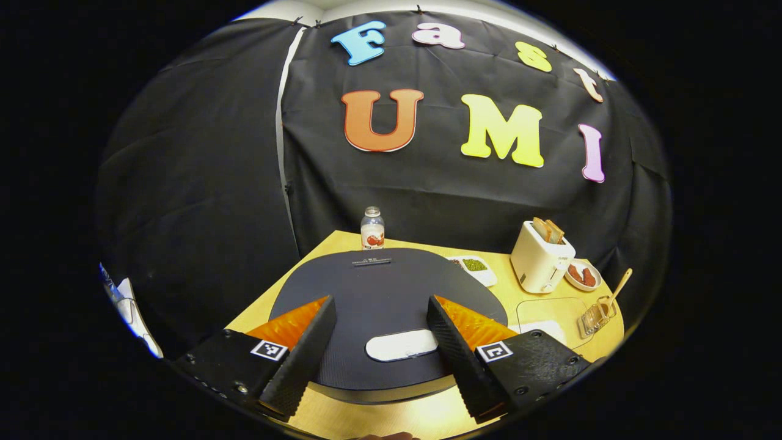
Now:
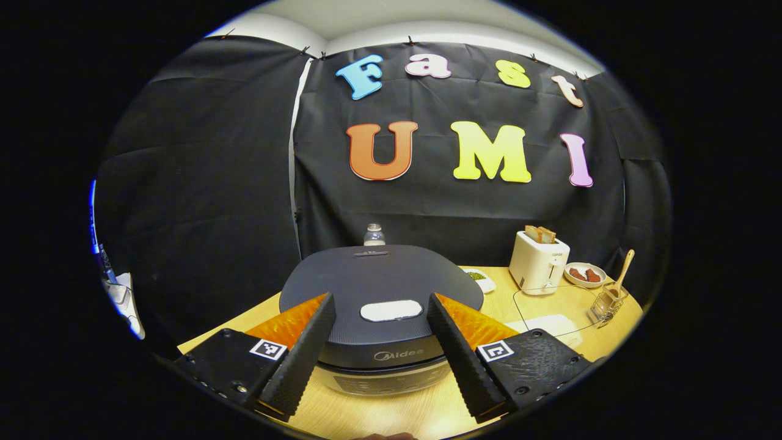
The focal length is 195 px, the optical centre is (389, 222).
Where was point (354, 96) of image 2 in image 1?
[351, 62]
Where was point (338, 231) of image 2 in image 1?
[333, 205]
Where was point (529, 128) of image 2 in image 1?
[547, 111]
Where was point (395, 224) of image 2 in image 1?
[394, 199]
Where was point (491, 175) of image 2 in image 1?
[502, 154]
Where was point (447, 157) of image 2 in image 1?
[455, 131]
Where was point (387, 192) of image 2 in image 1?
[386, 165]
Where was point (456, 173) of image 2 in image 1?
[463, 149]
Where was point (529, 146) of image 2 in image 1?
[545, 130]
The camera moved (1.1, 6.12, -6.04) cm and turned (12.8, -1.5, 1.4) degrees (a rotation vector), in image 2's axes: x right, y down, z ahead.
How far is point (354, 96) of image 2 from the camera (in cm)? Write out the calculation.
In image 1: (351, 62)
Lens distortion: too large to triangulate
Depth ~ 72.8 cm
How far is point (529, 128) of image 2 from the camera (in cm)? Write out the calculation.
In image 1: (547, 111)
Lens distortion: too large to triangulate
Depth ~ 58.8 cm
